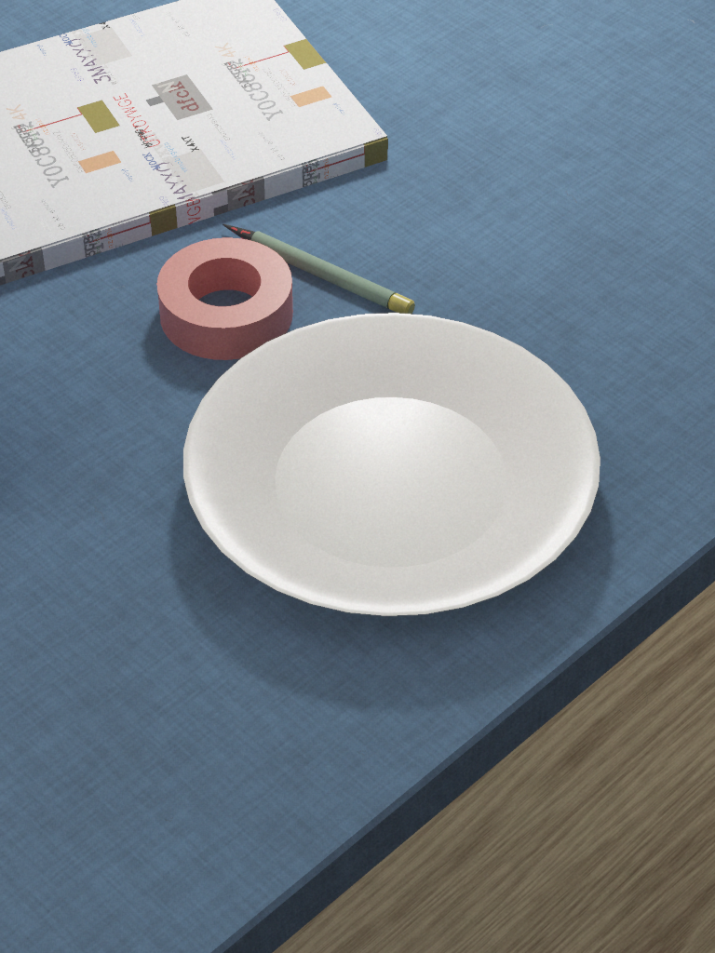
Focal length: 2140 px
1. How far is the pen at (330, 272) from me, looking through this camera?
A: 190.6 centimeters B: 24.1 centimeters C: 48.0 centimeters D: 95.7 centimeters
D
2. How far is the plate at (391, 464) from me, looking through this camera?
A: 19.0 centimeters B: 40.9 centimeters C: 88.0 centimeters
C
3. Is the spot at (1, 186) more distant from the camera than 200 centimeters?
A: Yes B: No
B
